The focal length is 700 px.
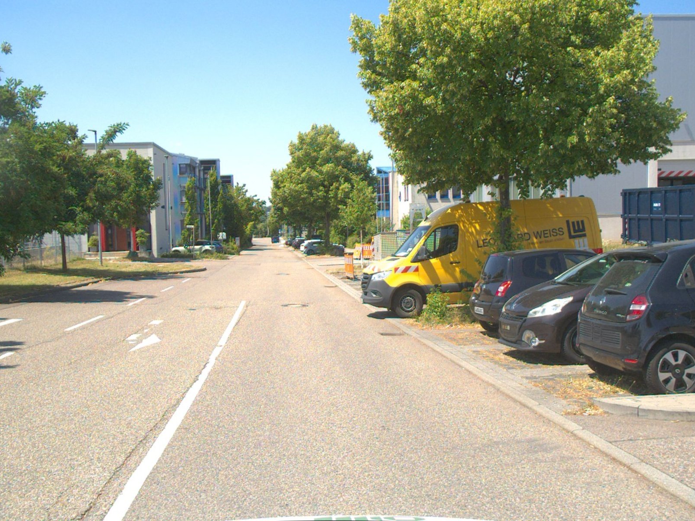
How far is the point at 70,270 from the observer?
3753 cm

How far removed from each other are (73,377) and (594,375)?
6.69 meters

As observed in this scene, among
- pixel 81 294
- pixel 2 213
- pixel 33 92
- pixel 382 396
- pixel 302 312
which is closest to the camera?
pixel 382 396

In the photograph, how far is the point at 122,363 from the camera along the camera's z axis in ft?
34.3

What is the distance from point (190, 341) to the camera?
12.9 meters

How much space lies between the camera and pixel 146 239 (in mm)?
61027

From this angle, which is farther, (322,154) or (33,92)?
(322,154)

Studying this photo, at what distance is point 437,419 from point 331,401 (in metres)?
1.38

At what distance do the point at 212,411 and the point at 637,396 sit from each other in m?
4.22

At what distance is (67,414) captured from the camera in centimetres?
719

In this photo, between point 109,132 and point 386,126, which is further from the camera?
point 109,132

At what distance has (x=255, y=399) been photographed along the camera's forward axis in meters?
7.89

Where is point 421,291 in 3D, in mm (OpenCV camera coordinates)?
(1733, 708, 16565)

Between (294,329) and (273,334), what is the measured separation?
0.85 m

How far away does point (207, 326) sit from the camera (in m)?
15.4

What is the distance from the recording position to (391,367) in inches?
391

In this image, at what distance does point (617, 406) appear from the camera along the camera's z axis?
6.69 metres

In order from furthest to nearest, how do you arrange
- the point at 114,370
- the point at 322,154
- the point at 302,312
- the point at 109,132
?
the point at 322,154, the point at 109,132, the point at 302,312, the point at 114,370

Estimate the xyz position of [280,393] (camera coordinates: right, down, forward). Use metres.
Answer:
(-0.77, 1.46, 8.09)

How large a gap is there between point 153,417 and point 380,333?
24.6ft

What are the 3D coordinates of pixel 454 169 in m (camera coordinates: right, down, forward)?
(2.14, -1.74, 14.13)

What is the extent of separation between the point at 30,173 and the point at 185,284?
39.7ft

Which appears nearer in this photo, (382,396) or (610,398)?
(610,398)
